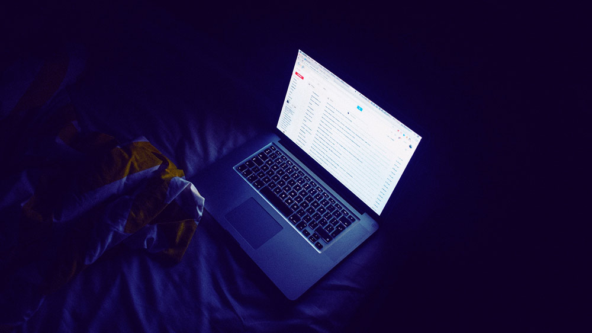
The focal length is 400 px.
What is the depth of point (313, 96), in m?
0.86
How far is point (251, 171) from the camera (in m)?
0.93
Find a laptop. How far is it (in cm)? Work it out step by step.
Location: (311, 178)
Edges: (254, 260), (367, 98)
Span in the image = sqrt((367 - 254)^2 + (260 - 98)^2) = 198 px
Real span ≈ 42.1 cm
Distance = focal length * real span / span in the image = 400 * 42.1 / 198 = 85.1 cm
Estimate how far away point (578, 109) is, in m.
0.60
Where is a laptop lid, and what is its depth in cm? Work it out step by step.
Location: (345, 136)
Edges: (292, 72), (393, 189)
Span in the image = sqrt((393 - 292)^2 + (189 - 72)^2) = 155 px
Real span ≈ 32.2 cm
Distance = focal length * real span / span in the image = 400 * 32.2 / 155 = 83.1 cm
